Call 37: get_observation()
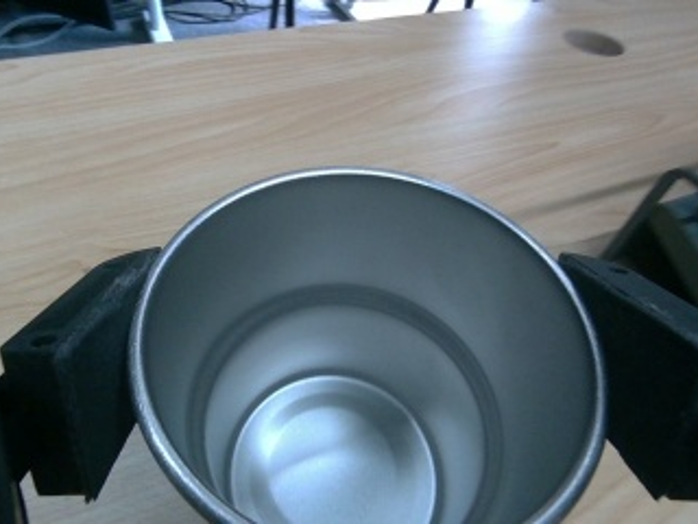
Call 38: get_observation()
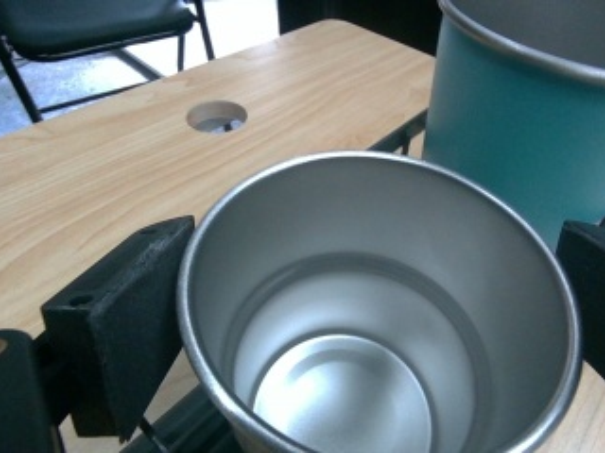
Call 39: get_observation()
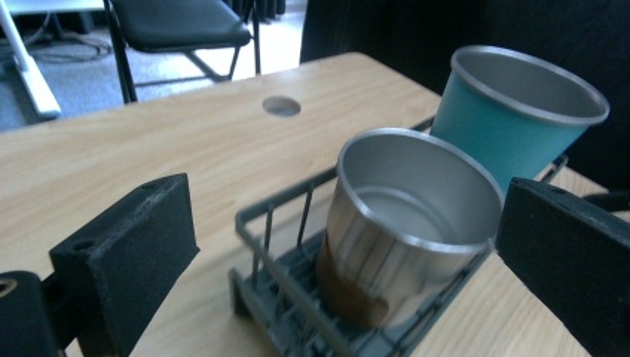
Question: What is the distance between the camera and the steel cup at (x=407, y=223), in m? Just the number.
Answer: 0.18

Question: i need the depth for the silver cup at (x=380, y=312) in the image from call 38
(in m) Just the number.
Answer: 0.12

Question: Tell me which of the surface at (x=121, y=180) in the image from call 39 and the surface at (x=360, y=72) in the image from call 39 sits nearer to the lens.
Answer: surface at (x=121, y=180) in the image from call 39

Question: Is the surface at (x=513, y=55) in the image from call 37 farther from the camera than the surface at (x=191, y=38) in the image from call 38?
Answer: no

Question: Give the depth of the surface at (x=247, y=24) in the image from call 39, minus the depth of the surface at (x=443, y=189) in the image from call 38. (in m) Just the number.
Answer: 1.05

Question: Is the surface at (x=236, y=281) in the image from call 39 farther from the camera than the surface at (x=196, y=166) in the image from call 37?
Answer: no

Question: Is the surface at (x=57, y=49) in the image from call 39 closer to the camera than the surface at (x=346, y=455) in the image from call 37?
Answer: no

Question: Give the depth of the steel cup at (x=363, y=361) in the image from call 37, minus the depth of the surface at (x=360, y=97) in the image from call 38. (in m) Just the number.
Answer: -0.26

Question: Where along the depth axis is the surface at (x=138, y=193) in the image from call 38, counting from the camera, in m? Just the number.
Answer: 0.29

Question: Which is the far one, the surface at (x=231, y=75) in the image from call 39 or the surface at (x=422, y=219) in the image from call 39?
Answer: surface at (x=231, y=75) in the image from call 39

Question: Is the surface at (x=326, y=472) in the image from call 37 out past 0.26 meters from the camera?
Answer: no

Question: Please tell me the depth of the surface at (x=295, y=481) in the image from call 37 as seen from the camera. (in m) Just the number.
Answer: 0.11

